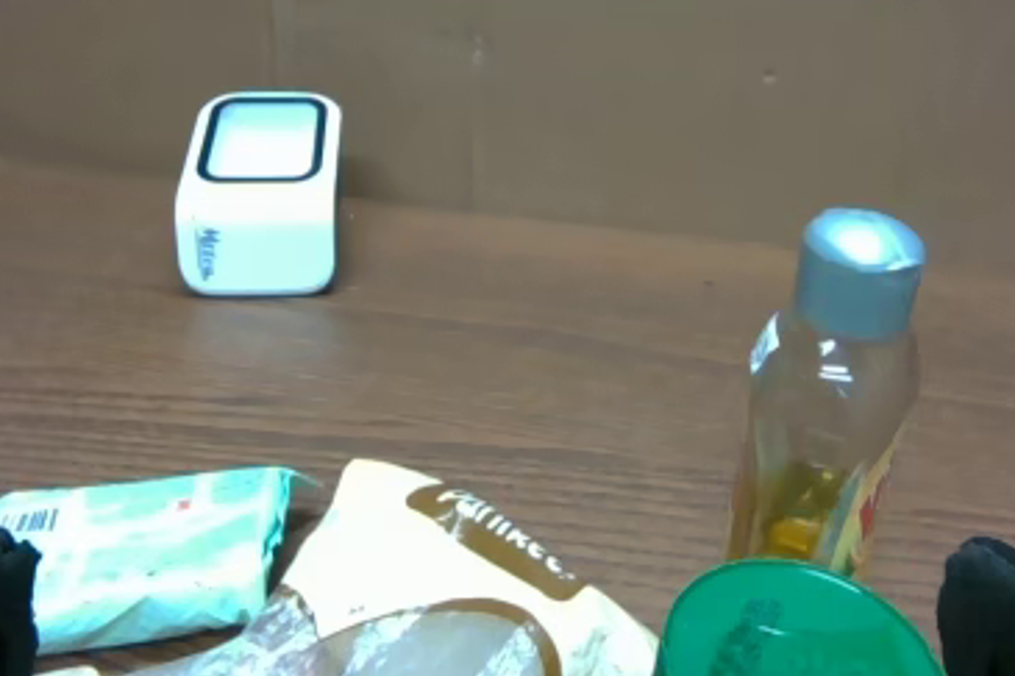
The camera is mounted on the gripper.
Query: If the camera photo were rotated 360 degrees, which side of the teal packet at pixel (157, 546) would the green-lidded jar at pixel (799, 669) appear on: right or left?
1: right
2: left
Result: 1
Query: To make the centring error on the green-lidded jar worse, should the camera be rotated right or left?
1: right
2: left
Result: 2
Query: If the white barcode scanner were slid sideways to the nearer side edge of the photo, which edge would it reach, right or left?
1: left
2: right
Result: 1
